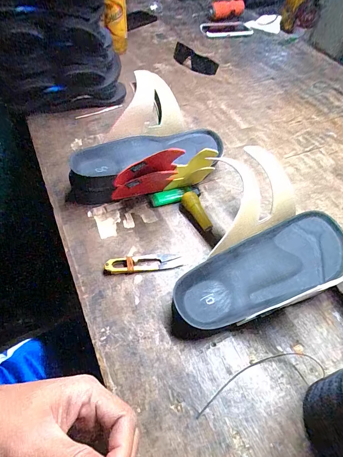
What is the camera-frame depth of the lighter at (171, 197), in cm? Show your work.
Edge pixels: (149, 202), (199, 190)
True size across the view: about 8.2 cm
Size in the image = sqrt((199 - 149)^2 + (202 - 190)^2) = 51 px
Focal length: about 290 px
Distance from the camera = focal length * true size / size in the image = 290 * 8.2 / 51 = 46.6 cm
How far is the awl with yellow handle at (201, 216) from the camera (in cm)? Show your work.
Edge pixels: (184, 192), (212, 248)
True size across the view: about 9.2 cm
Size in the image = sqrt((212 - 184)^2 + (248 - 192)^2) = 63 px
Distance from the camera = focal length * true size / size in the image = 290 * 9.2 / 63 = 42.3 cm
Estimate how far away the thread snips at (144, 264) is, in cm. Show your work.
Edge pixels: (103, 267), (184, 259)
True size across the view: about 11.0 cm
Size in the image = sqrt((184 - 103)^2 + (267 - 259)^2) = 81 px
Distance from the camera = focal length * true size / size in the image = 290 * 11.0 / 81 = 39.4 cm
